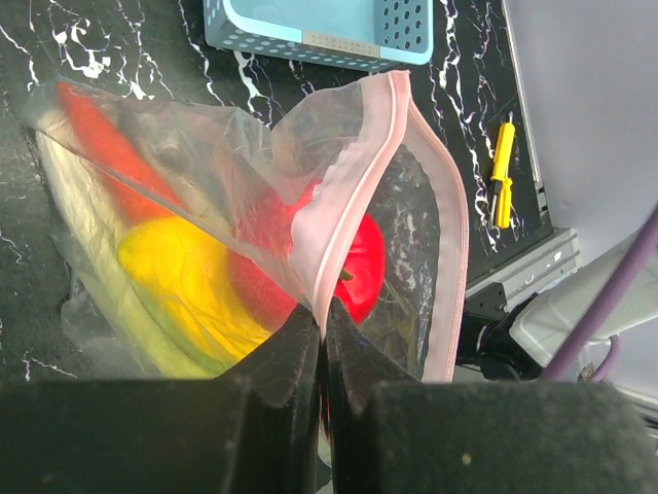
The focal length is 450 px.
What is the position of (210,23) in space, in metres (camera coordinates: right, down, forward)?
(-0.102, -0.191, 0.380)

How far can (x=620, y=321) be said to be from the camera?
34.3 centimetres

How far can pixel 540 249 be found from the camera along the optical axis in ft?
2.225

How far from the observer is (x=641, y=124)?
57.0 cm

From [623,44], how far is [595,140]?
126 millimetres

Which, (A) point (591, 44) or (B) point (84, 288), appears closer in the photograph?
(B) point (84, 288)

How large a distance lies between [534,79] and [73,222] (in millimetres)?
627

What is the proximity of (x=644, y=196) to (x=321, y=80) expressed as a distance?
47.1 cm

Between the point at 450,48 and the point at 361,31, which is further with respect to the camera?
the point at 450,48

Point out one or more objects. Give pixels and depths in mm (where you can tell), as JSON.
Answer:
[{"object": "orange carrot", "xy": [102, 144]}, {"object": "red tomato", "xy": [362, 270], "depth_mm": 209}, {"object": "yellow fruit", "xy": [184, 274]}, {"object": "pale leek", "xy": [96, 247]}]

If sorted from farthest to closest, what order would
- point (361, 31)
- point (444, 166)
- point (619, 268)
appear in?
point (361, 31), point (619, 268), point (444, 166)

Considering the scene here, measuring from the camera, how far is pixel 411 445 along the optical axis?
31 millimetres

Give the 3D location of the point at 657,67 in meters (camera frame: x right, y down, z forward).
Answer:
(0.398, -0.217, 0.533)

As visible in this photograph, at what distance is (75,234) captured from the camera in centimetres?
33.0

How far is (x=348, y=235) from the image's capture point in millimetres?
120

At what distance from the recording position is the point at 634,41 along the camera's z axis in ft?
1.777

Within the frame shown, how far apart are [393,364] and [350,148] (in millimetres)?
73

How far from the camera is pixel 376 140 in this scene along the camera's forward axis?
0.134 m
